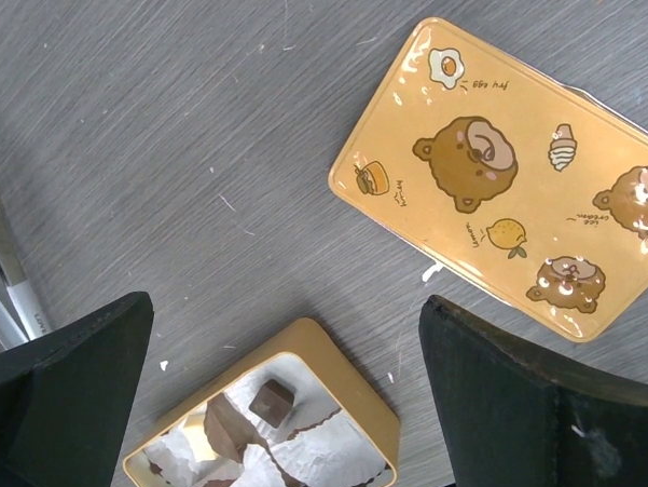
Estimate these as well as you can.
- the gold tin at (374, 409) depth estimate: 12.8 inches.
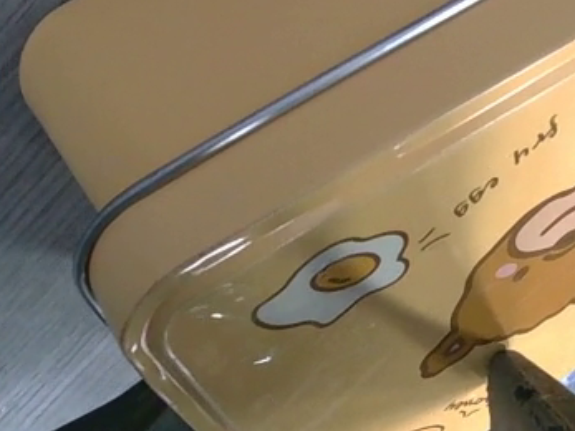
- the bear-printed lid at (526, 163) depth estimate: 3.8 inches.
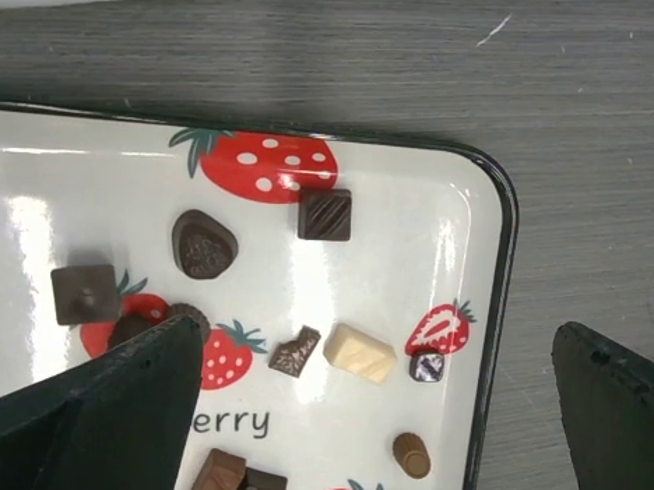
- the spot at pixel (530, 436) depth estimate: 14.7 inches.
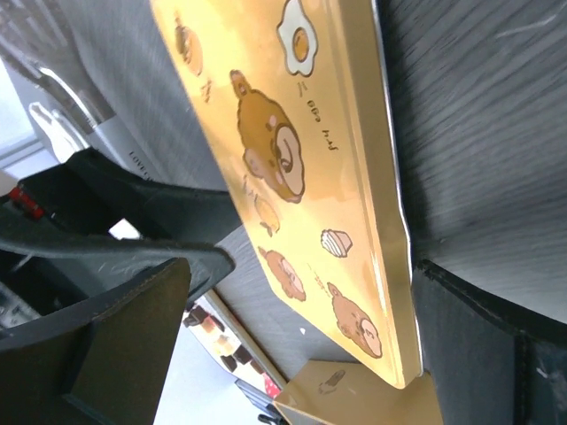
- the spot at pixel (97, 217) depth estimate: 9.4 inches.
